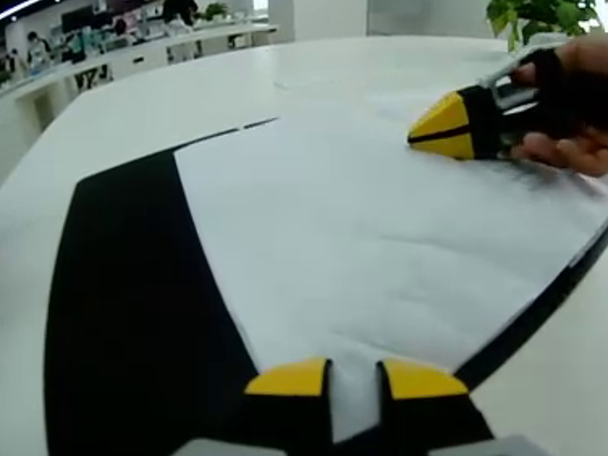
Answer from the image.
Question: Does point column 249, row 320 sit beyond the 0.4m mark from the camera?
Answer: no

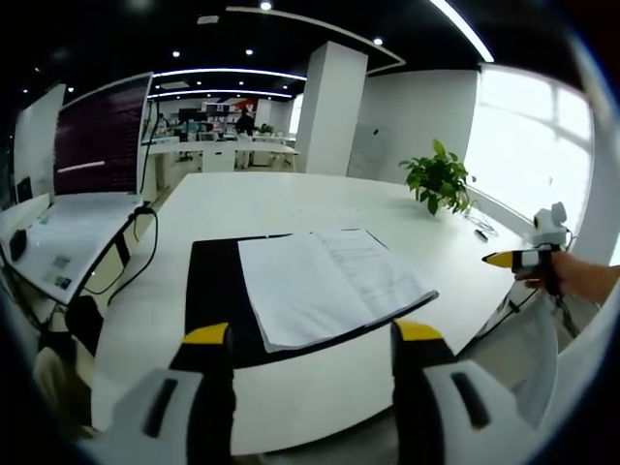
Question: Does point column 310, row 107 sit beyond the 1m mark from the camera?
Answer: yes

